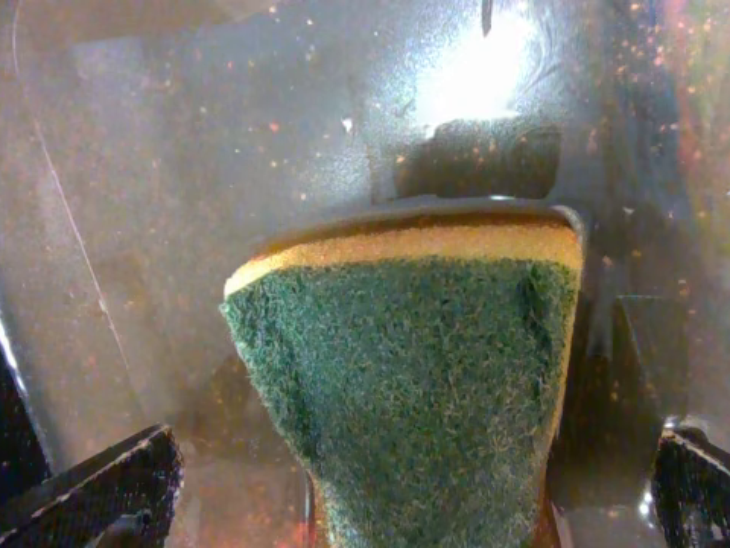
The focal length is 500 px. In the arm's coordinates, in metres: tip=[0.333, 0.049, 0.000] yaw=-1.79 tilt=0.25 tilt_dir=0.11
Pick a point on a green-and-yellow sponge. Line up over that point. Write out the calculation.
Green-and-yellow sponge: at (405, 366)
Spot straight below the gripper: (412, 453)
Offset right in the picture: about 0.001 m
Offset up in the picture: about 0.024 m
Picture right, in the arm's axes = (cos(yaw), sin(yaw)) = (cos(-1.79), sin(-1.79)) = (-0.217, -0.976)
Picture up, in the arm's axes = (-sin(yaw), cos(yaw)) = (0.976, -0.217)
Move = offset right * picture right + offset up * picture up = 0.001 * (-0.217, -0.976) + 0.024 * (0.976, -0.217) = (0.023, -0.006) m
Target = tip + move = (0.333, 0.049) + (0.023, -0.006) = (0.356, 0.043) m
Distance to move = sqrt(0.023^2 + (-0.006)^2) = 0.024 m
Lined up to begin with (within 0.02 m)? 0.024 >= 0.02, so no
